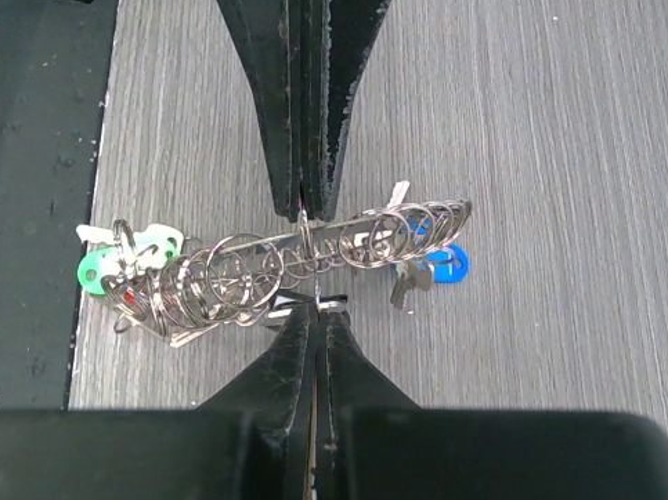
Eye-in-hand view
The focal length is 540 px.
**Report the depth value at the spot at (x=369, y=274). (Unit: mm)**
301 millimetres

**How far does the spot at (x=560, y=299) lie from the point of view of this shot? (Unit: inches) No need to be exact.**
13 inches

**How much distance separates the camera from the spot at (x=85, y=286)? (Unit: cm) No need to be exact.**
26 centimetres

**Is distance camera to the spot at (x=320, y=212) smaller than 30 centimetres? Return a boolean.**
True

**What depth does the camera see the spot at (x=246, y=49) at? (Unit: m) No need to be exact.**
0.10 metres

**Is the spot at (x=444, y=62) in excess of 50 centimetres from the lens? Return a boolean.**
False

